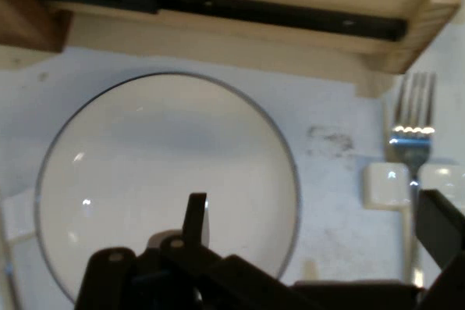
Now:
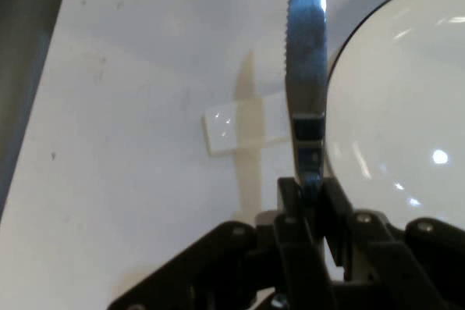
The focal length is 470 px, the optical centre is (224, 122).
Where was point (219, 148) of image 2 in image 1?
out of view
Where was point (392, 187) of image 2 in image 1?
hidden
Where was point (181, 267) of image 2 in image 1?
on the gripper
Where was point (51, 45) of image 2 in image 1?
out of view
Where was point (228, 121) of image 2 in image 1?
out of view
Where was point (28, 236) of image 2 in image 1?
out of view
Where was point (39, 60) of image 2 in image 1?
out of view
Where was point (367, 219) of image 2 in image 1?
on the gripper
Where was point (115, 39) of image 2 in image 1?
out of view
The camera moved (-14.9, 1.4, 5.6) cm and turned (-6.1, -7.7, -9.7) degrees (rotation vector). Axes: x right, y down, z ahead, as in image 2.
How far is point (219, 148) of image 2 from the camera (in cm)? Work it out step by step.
Same point in image 1: out of view, so can't triangulate
Depth by eye: about 30.7 cm
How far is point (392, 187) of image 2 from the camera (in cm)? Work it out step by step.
Same point in image 1: hidden, so can't triangulate
Depth by eye: about 29.5 cm
